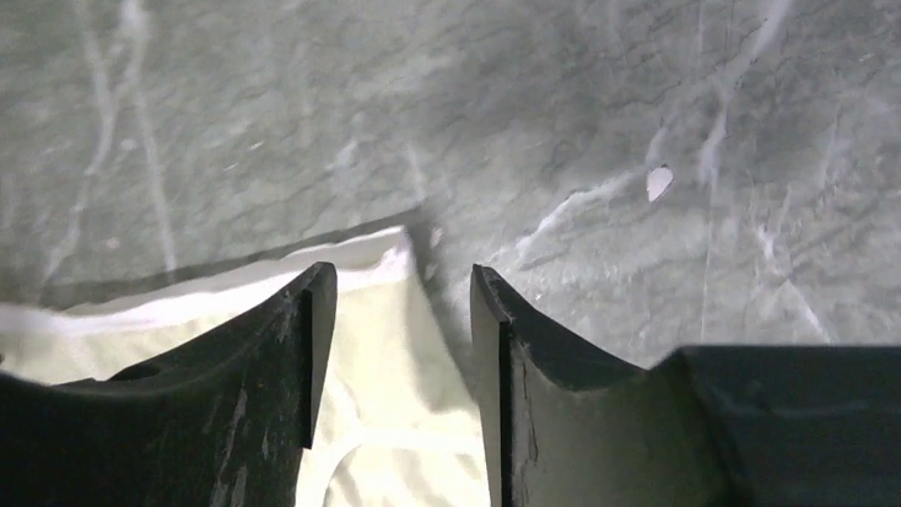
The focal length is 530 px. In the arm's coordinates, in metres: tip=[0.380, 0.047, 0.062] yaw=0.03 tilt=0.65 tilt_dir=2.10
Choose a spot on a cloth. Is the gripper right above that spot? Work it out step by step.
Cloth: pixel (394, 454)
Spot straight below the gripper: (457, 222)
Error right in the picture: about -0.028 m
Error up in the picture: about -0.114 m
Picture right, in the arm's axes = (cos(yaw), sin(yaw)) = (cos(0.03), sin(0.03)) = (1.000, 0.030)
Picture up, in the arm's axes = (-sin(yaw), cos(yaw)) = (-0.030, 1.000)
Move = error right * picture right + error up * picture up = -0.028 * (1.000, 0.030) + (-0.114) * (-0.030, 1.000) = (-0.025, -0.115) m
Target = tip + move = (0.380, 0.047) + (-0.025, -0.115) = (0.355, -0.068) m
Length of the move = sqrt((-0.025)^2 + (-0.115)^2) = 0.118 m
Lined up (within 0.02 m)? 0.118 >= 0.02, so no
